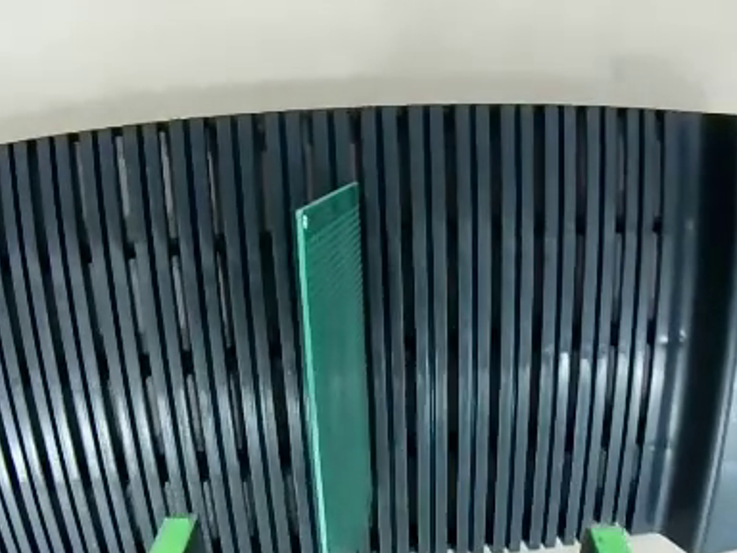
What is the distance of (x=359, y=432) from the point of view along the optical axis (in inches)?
9.36

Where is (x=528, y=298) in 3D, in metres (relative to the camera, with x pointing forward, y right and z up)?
(0.242, 0.057, -0.007)

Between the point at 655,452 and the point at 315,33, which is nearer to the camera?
the point at 315,33

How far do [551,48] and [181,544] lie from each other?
8.37 inches

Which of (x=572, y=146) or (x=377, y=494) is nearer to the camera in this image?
(x=572, y=146)

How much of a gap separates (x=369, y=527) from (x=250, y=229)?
125 mm

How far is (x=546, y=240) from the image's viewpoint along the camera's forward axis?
237 millimetres

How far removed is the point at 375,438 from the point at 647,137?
0.490ft

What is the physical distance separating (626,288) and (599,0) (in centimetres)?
11.2

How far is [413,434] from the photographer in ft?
0.828

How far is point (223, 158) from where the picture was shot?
223 millimetres

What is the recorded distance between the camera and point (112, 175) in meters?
0.220

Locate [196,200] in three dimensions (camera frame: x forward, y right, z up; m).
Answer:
(0.225, -0.057, 0.026)

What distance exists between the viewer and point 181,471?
24.3 centimetres

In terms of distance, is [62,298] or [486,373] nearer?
[62,298]

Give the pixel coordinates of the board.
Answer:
[332,388]

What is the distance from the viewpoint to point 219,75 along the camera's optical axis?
0.238 m

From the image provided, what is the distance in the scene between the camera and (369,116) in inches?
8.81
